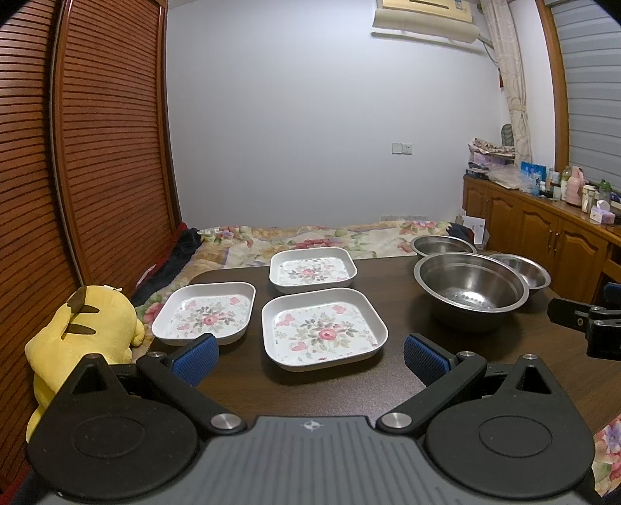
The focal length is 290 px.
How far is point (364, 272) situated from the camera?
53.0cm

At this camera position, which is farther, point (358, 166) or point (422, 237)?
point (358, 166)

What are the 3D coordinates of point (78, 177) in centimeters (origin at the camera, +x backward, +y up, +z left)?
(-63.5, 28.4, 73.1)

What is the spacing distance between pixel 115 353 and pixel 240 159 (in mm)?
1899

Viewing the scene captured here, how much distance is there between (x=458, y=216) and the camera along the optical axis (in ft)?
7.111

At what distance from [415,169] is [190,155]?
73.83 inches

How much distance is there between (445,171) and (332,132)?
3.343ft

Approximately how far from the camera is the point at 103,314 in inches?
23.15

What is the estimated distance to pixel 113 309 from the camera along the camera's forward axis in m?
0.614

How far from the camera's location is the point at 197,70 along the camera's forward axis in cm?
179.2

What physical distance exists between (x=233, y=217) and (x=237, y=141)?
0.638 metres

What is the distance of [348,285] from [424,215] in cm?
213.1

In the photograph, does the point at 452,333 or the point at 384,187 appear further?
the point at 384,187

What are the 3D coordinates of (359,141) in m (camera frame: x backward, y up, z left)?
(-2.110, 1.003, -0.354)

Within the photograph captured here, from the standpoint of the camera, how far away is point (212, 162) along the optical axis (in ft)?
7.014

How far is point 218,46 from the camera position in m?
1.715

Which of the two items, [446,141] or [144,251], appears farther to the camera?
[446,141]

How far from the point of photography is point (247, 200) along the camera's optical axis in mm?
2277

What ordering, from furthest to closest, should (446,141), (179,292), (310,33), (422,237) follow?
(446,141) > (310,33) > (422,237) > (179,292)

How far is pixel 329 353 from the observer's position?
1.100 feet

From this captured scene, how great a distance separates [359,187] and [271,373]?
2138 millimetres

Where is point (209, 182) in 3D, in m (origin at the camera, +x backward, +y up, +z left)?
(-2.203, 0.713, 0.866)

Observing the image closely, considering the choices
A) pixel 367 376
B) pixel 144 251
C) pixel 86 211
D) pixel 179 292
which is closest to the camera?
pixel 367 376
